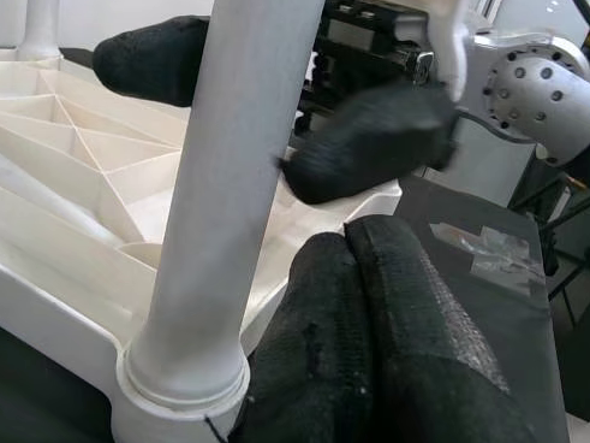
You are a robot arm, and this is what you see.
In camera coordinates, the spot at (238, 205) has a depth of 14.7 centimetres.
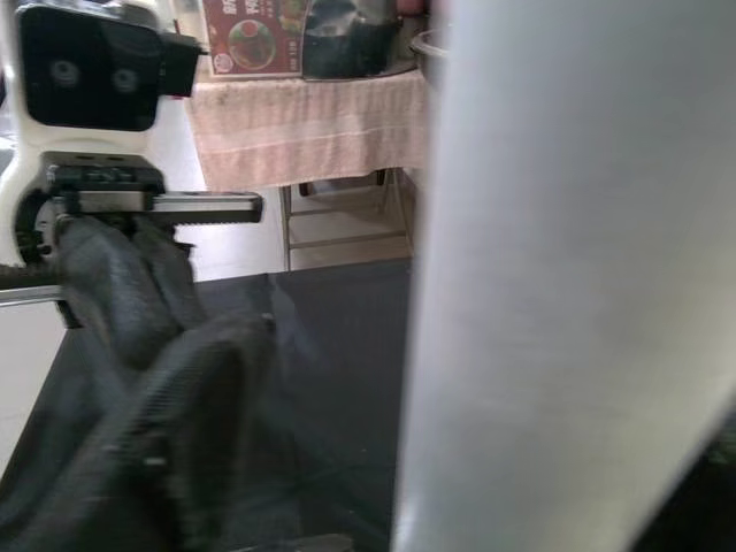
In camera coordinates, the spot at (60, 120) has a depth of 15.7 centimetres.
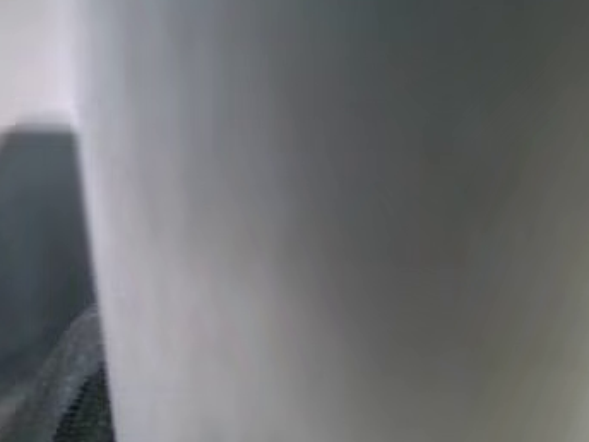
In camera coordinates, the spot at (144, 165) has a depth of 5.8 centimetres.
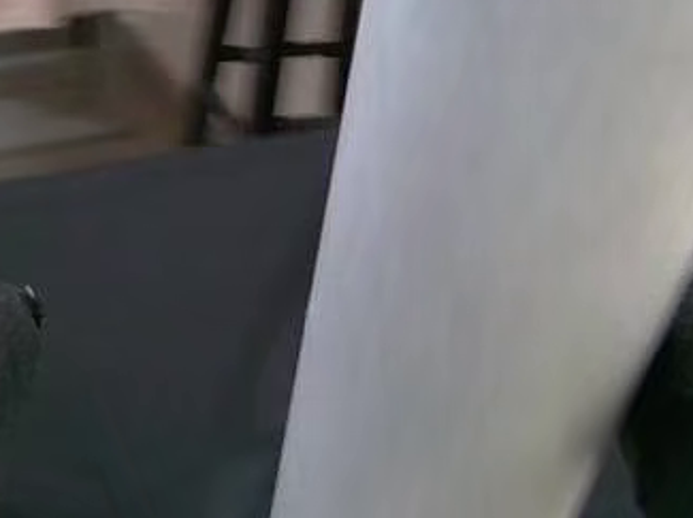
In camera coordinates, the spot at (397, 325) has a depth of 7.3 centimetres.
